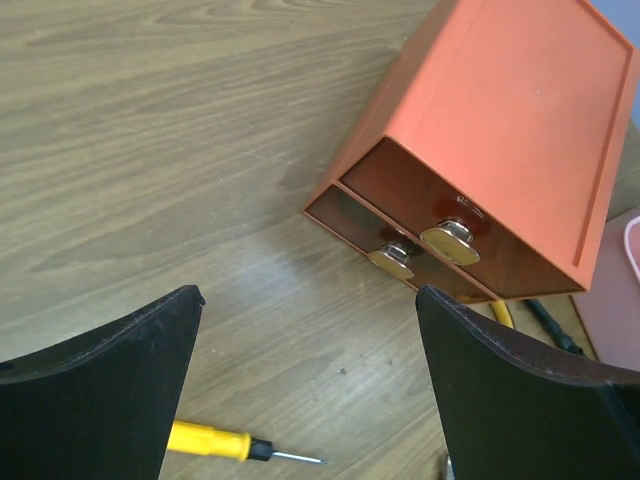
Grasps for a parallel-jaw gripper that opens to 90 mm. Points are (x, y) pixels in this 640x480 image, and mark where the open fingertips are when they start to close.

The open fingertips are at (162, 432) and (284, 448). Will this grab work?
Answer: Yes

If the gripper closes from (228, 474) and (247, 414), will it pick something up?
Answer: Yes

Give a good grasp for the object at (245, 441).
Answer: [[217, 470], [234, 413]]

